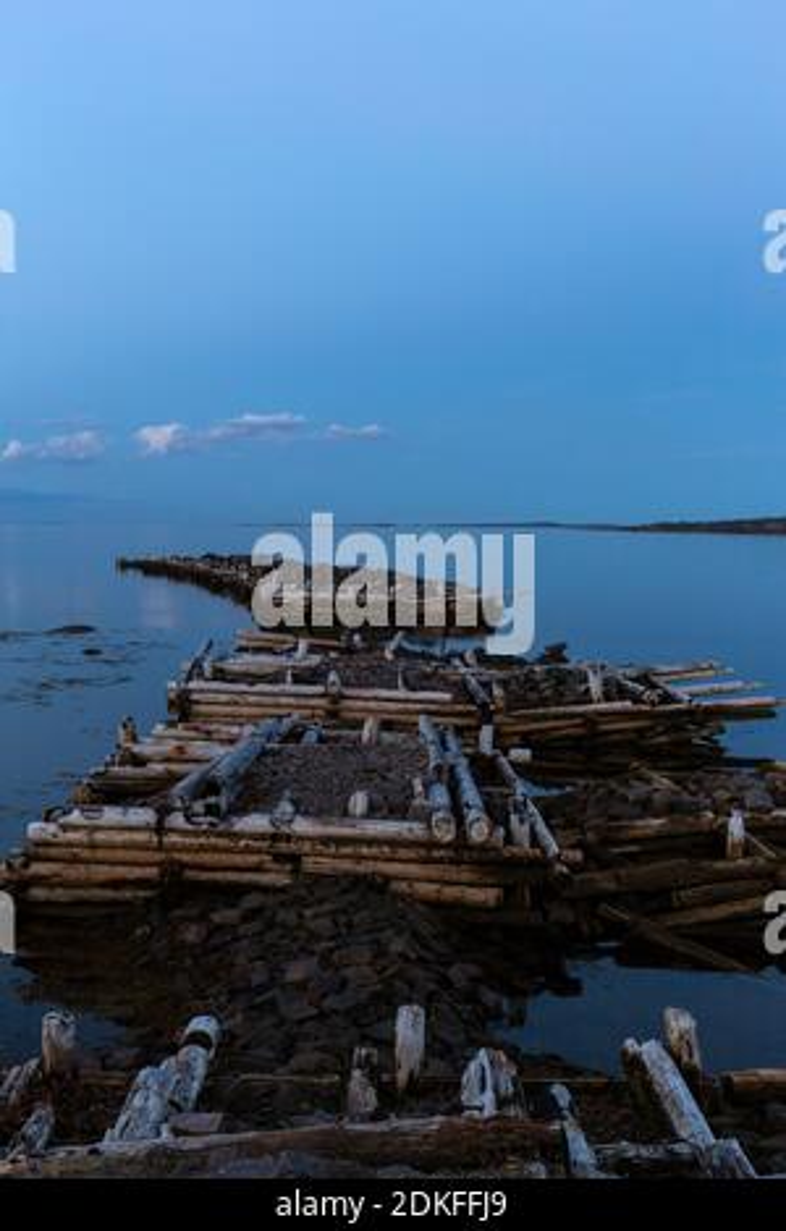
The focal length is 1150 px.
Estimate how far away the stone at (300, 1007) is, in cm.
925.8
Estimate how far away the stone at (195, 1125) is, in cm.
604.7
